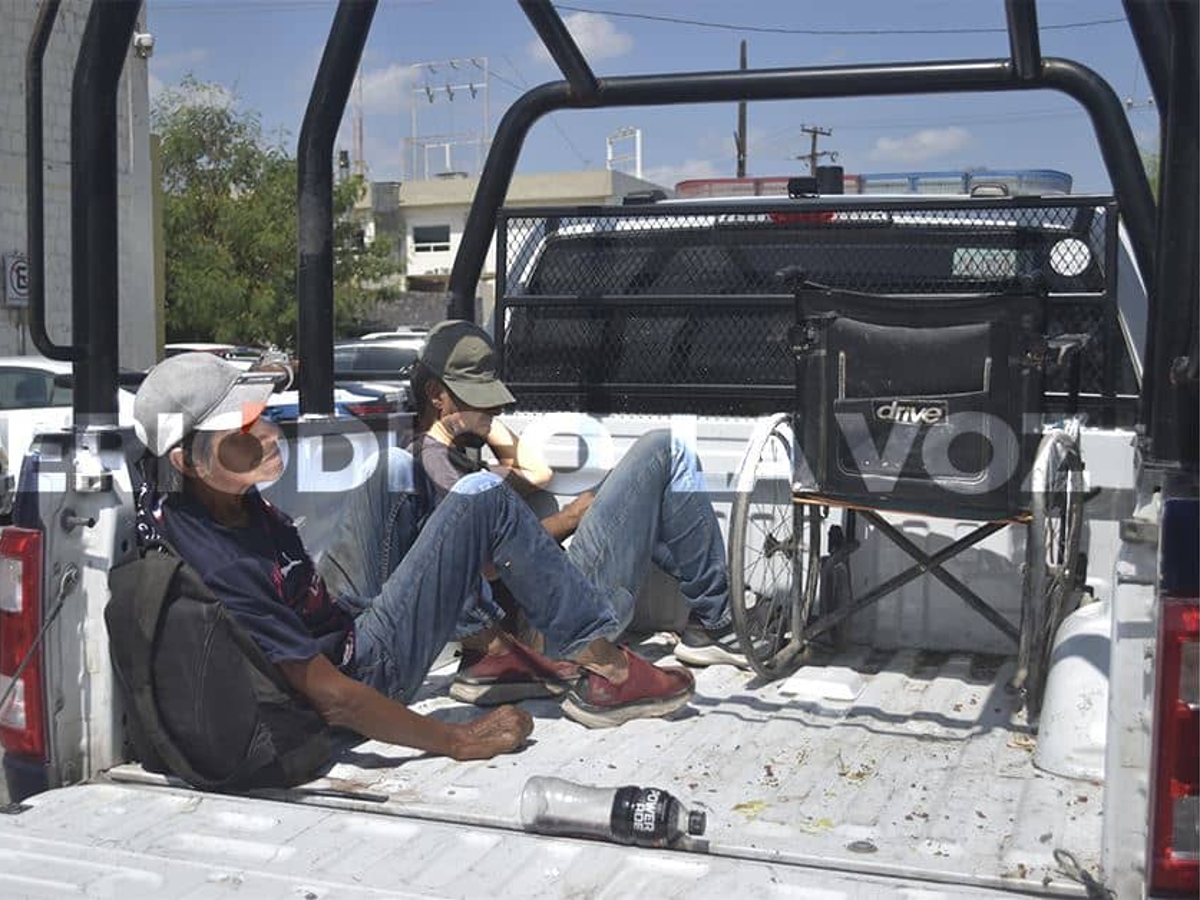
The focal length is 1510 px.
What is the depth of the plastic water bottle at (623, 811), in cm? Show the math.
Opposite edges: (518, 804), (706, 822)
Physical span ≈ 34.5 cm
Span in pixels = √((706 − 518)² + (822 − 804)²) = 189 px
Distance = focal length × physical span / span in pixels = 1510 × 34.5 / 189 = 275.6 cm
